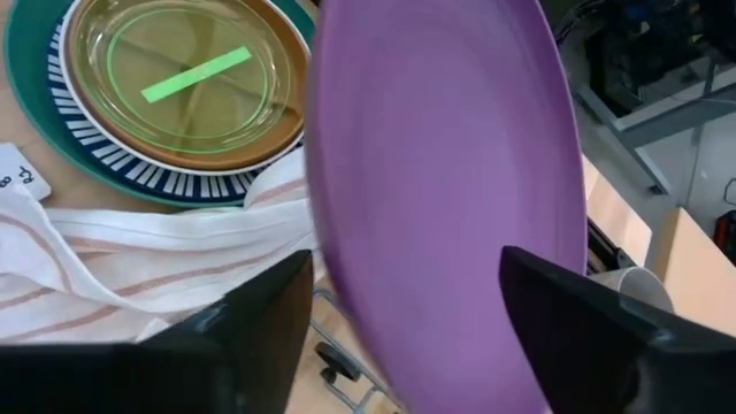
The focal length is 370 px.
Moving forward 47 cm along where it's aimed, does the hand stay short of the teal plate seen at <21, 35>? no
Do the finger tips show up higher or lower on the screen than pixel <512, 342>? higher
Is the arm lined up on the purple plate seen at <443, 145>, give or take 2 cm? no
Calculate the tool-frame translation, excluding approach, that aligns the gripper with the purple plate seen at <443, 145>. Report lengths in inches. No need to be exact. right: 1 and up: 1
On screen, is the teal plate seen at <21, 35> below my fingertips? no
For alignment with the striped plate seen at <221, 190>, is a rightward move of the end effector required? no
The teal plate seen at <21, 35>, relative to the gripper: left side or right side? left
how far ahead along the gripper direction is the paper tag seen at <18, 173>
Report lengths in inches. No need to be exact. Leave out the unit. 6
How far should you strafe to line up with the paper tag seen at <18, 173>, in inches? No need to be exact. left: 10
